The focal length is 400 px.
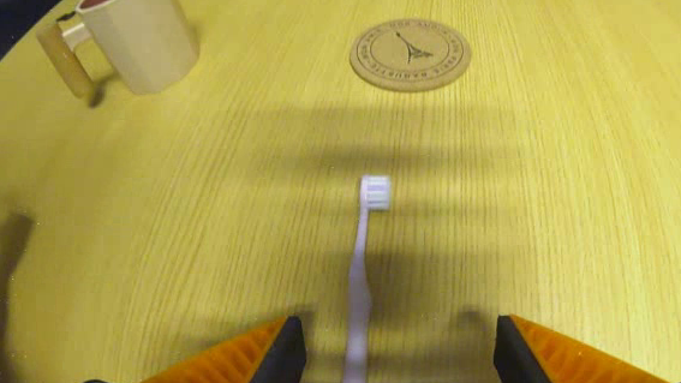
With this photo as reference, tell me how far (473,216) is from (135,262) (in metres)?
0.206

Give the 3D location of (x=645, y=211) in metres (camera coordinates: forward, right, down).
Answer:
(0.178, 0.180, 0.019)

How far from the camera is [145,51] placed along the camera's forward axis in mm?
254

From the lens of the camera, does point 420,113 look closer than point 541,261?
No

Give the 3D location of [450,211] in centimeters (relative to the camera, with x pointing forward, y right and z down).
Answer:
(20.4, 6.0, 1.3)

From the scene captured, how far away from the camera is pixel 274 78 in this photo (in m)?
0.280

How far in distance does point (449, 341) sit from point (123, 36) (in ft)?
1.007

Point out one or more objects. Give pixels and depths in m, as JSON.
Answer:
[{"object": "toothbrush", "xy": [358, 316], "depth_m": 0.182}, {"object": "coaster", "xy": [410, 53], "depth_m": 0.269}, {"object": "bench", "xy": [635, 197], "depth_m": 0.184}]

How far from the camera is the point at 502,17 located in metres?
0.286

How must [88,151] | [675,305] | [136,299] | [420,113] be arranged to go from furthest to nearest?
1. [88,151]
2. [420,113]
3. [136,299]
4. [675,305]

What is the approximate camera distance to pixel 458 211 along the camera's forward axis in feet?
0.667

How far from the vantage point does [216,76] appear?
0.292 m

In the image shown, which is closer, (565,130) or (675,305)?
(675,305)

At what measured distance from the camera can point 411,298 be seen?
18.4cm

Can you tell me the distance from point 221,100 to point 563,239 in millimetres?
255

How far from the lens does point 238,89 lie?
0.917 feet

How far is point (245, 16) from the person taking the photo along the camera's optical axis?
33.6 cm

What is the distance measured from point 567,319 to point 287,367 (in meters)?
0.136
